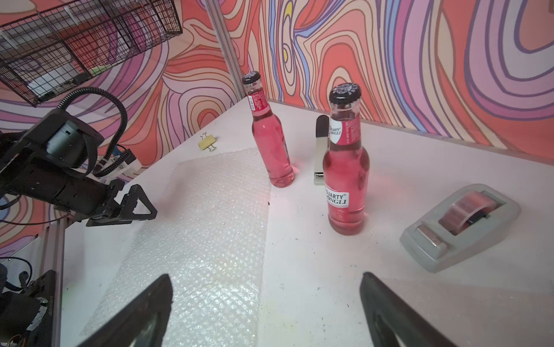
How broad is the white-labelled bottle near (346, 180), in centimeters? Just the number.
5.2
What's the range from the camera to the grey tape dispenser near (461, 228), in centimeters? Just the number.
24.1
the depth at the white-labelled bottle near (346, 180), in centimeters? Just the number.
22.9
